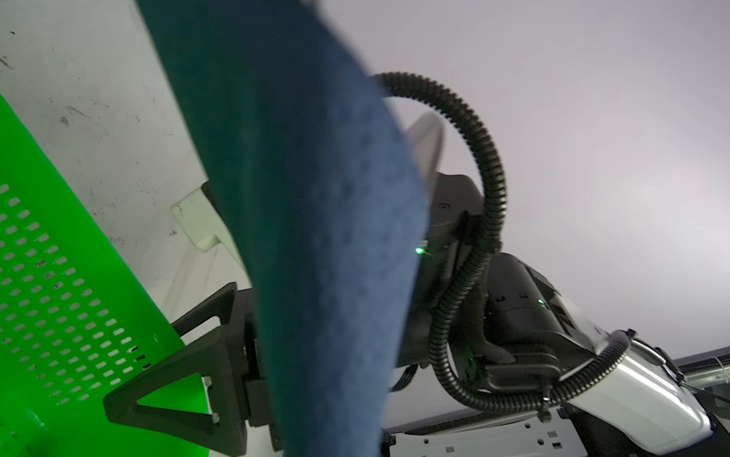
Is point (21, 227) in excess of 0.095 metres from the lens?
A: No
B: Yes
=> B
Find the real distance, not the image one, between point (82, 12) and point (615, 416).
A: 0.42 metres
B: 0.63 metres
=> B
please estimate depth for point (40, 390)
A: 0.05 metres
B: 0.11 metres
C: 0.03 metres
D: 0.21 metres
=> D
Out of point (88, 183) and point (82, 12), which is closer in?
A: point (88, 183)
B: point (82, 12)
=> A
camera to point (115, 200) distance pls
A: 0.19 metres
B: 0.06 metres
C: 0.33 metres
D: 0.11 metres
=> C
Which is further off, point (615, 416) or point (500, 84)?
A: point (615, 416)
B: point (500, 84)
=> B
